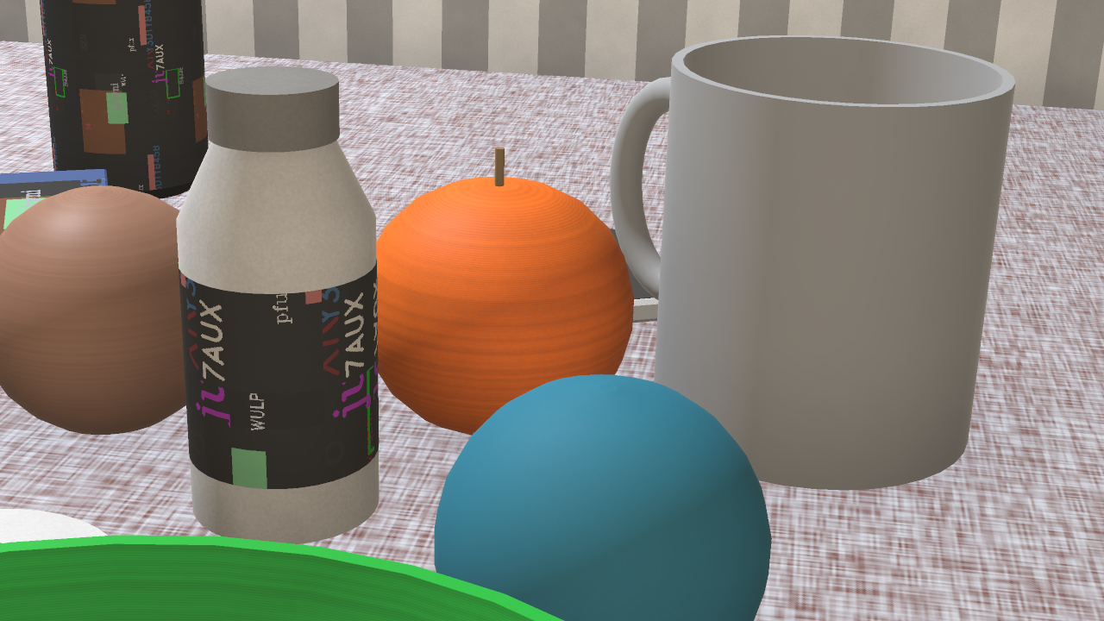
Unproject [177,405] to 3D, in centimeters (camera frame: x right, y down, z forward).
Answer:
(-10.0, 2.5, 42.3)

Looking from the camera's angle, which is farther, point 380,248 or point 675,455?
point 380,248

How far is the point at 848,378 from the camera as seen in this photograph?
1.324 ft

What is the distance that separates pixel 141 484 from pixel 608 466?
0.544 ft

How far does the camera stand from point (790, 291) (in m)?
0.398

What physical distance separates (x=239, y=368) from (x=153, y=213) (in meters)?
0.071

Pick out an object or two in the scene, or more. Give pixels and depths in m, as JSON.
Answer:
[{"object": "bottle", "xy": [279, 314], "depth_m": 0.358}, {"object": "ball", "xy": [93, 310], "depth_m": 0.395}]

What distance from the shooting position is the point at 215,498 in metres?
0.380

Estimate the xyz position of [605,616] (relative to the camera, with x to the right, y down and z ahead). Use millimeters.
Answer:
(9, 55, 284)

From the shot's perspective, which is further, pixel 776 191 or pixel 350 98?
pixel 350 98

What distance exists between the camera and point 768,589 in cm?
36.6

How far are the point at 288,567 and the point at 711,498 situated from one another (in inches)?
3.14

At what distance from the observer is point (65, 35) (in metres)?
0.608

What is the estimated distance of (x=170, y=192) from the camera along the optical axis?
2.095ft

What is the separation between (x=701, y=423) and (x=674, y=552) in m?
0.029

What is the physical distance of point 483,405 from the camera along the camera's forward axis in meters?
0.410

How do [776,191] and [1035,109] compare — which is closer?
[776,191]

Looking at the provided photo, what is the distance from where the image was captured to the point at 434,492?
0.407 metres
